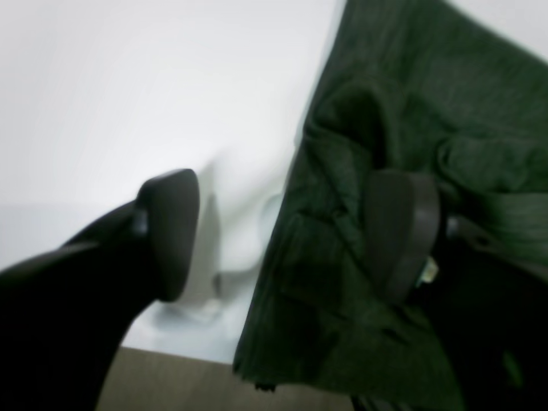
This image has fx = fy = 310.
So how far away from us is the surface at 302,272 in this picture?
Around 123 millimeters.

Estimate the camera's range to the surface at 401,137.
It's about 123 millimeters away.

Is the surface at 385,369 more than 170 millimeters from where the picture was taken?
no

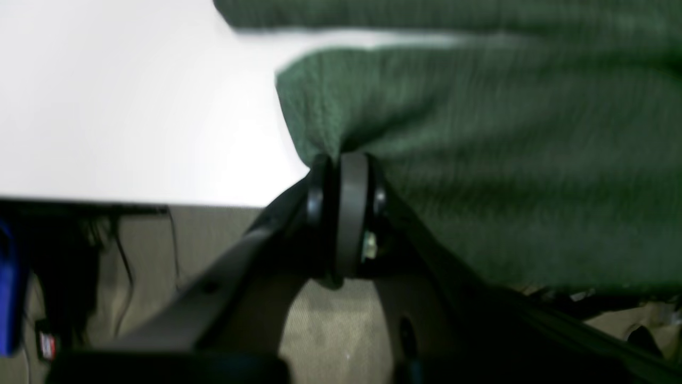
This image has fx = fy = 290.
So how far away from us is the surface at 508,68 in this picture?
Around 129 millimeters.

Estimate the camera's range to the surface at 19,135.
It's about 135 millimeters away.

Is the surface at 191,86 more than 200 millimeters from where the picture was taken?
no

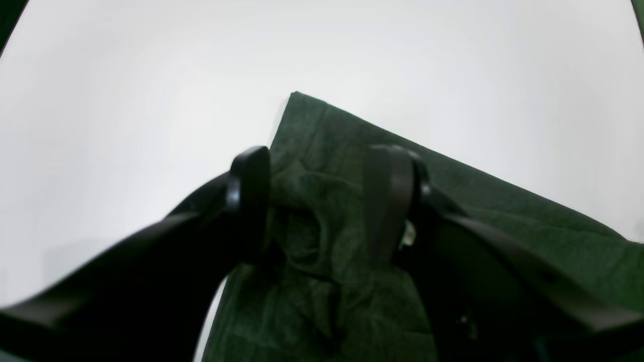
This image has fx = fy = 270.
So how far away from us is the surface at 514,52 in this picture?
Around 218 millimeters.

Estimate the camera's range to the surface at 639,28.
It's about 259 millimeters away.

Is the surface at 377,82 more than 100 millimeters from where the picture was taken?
yes

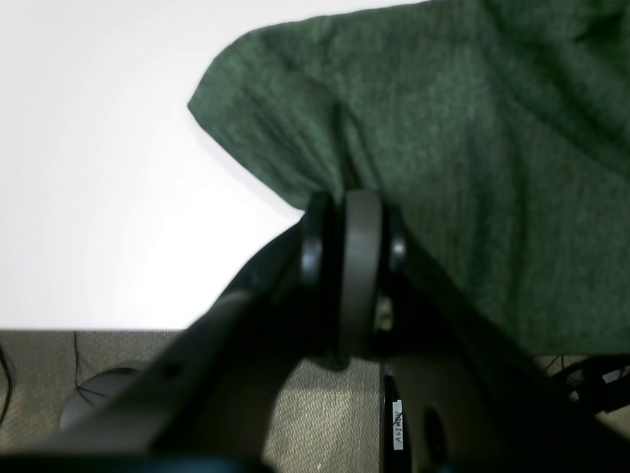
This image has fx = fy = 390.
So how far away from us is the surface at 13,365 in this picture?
Around 859 millimeters.

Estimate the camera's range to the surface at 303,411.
It's about 796 millimeters away.

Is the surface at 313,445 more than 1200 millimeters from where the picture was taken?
no

